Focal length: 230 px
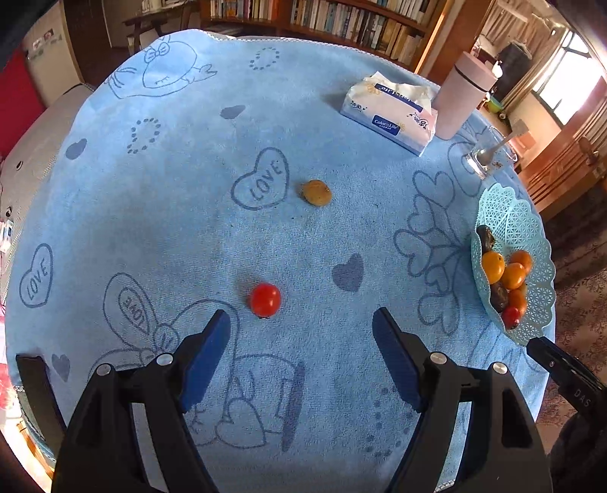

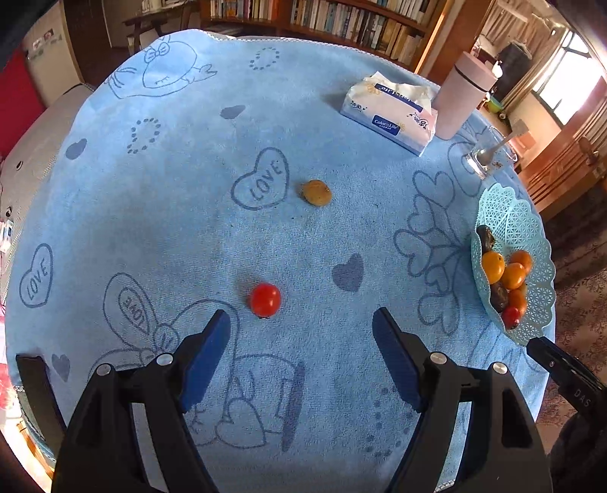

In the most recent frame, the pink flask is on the right.
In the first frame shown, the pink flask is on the right.
